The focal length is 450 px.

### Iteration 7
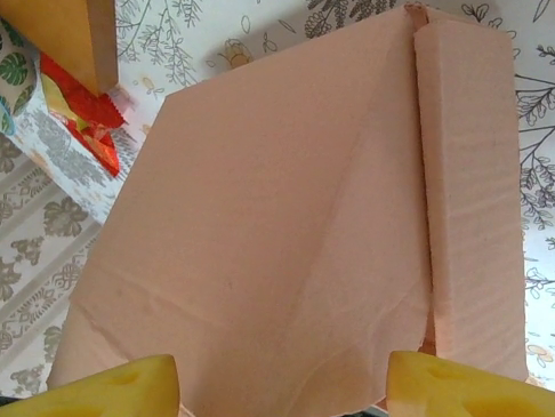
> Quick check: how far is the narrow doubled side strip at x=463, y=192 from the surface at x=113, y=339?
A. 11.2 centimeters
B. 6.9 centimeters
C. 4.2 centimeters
A
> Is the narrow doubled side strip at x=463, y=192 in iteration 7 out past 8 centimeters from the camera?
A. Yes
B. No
A

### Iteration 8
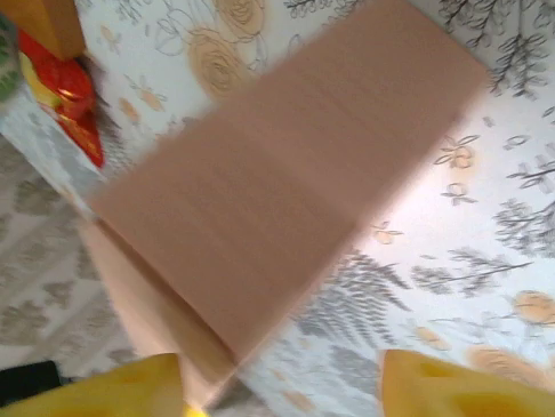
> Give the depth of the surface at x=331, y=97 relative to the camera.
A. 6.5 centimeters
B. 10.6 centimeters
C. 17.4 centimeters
B
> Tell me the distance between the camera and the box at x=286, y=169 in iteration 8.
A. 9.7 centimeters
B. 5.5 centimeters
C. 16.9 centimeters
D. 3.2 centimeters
A

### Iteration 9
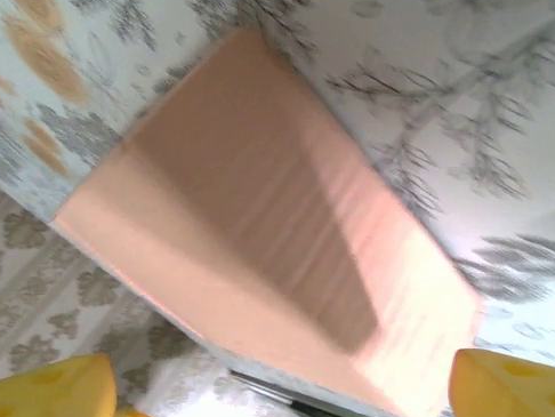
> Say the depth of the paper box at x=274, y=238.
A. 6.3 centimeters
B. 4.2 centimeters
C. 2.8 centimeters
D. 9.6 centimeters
D
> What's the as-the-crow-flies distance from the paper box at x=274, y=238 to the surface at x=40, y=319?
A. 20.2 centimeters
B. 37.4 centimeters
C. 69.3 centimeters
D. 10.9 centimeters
C
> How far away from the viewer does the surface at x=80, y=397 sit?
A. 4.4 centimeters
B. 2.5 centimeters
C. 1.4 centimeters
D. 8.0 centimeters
D
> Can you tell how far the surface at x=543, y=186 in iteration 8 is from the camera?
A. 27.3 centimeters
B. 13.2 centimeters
B
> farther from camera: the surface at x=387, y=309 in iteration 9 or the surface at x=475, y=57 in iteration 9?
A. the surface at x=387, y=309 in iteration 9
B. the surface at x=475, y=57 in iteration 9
A

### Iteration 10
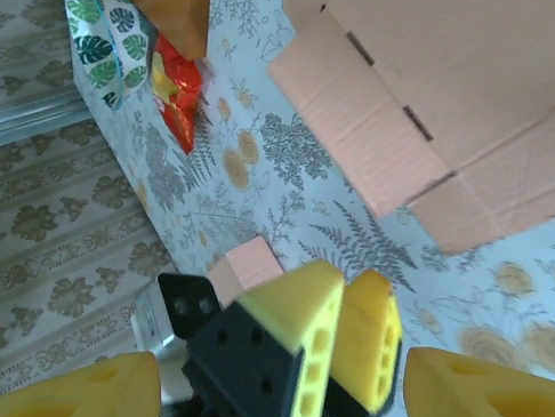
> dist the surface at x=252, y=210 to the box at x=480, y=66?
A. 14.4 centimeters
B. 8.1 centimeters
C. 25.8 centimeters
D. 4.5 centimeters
C
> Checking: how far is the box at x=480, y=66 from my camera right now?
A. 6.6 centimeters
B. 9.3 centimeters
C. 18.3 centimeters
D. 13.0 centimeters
C
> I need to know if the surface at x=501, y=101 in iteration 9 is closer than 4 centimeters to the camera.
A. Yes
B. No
B
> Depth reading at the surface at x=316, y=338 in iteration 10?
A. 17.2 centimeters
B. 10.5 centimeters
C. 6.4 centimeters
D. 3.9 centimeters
A

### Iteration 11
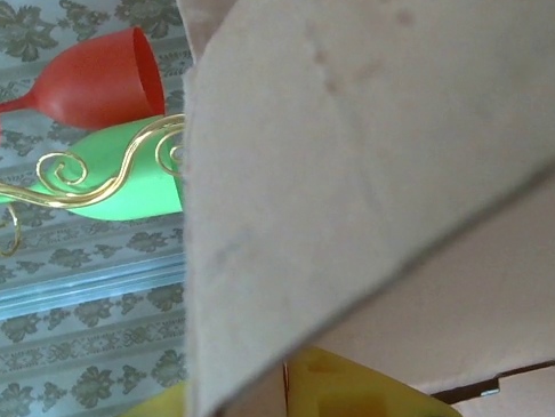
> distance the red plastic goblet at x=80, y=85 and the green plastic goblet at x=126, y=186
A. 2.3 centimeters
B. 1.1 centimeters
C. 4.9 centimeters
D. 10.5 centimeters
D
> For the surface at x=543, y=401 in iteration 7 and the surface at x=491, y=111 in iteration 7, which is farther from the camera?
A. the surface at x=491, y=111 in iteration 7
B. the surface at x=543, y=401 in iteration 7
A
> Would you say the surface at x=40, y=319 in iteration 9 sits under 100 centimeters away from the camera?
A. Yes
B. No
A
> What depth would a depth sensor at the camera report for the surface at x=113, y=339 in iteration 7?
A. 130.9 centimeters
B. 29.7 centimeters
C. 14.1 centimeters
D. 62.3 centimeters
C
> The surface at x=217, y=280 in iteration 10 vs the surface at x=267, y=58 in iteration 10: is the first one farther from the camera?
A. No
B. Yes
B
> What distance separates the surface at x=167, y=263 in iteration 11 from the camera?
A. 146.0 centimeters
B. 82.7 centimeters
B
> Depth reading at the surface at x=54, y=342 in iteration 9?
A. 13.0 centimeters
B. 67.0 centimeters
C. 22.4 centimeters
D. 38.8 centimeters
B
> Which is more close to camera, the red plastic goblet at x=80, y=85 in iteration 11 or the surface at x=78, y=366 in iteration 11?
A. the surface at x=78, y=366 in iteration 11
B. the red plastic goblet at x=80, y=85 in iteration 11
B
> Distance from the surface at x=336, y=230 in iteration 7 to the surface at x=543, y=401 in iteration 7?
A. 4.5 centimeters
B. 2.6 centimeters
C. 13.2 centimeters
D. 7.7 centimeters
A
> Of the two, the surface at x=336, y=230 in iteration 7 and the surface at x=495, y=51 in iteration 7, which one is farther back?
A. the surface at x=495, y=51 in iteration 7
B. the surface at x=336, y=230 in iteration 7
A
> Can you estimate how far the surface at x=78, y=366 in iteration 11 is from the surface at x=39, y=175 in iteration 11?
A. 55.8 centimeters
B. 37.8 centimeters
A
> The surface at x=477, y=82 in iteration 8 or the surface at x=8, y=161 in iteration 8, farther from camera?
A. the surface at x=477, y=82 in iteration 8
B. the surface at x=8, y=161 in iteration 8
B
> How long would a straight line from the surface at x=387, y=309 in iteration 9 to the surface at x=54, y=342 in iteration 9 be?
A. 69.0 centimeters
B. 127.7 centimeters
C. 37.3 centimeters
A
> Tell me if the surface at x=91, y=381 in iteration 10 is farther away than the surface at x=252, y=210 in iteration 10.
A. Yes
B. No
B
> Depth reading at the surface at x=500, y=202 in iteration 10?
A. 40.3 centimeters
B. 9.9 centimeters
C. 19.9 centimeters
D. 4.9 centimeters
C
